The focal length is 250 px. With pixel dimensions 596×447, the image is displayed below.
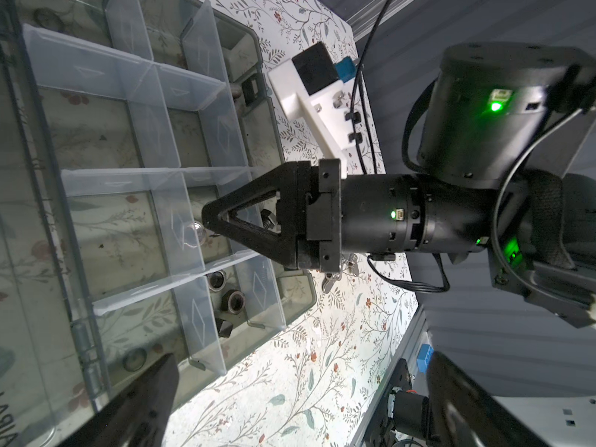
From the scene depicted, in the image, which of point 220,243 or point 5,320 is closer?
point 5,320

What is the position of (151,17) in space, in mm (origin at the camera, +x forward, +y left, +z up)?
(232, 134, 176)

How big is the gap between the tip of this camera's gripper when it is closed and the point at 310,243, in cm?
8.1

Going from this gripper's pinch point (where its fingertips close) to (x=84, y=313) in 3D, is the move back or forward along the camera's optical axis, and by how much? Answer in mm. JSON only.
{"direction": "forward", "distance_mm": 47}

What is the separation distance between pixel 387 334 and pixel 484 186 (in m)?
0.446

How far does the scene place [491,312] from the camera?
61.0 cm

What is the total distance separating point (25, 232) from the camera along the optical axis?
16.2 centimetres

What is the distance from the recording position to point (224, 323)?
0.747 feet

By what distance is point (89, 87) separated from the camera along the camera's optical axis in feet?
0.621

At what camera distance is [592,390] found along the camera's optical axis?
0.526 meters

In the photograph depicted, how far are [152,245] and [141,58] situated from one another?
0.131 metres

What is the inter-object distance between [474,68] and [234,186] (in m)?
0.197

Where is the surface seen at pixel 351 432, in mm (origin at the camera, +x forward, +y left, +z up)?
(379, -81, -297)

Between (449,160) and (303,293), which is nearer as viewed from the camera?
(449,160)

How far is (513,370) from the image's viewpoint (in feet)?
2.000

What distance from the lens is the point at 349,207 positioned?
169 mm

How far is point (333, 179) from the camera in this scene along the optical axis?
148mm

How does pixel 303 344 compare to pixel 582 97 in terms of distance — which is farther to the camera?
pixel 303 344

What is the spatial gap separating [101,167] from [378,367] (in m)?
0.502

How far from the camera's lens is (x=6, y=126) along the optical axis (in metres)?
0.162

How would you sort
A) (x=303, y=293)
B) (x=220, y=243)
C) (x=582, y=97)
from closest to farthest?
(x=582, y=97) < (x=220, y=243) < (x=303, y=293)

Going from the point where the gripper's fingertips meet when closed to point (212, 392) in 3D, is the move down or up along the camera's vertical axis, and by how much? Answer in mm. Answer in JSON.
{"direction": "down", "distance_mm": 95}

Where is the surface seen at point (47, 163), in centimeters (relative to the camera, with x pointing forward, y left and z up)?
(14.0, 13.7, 3.1)

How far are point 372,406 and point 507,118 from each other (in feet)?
1.534

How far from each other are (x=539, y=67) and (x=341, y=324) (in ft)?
1.192

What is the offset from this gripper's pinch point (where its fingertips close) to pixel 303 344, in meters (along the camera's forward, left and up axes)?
(0.238, -0.006, -0.099)

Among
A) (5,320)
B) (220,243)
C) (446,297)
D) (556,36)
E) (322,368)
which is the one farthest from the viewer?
(446,297)
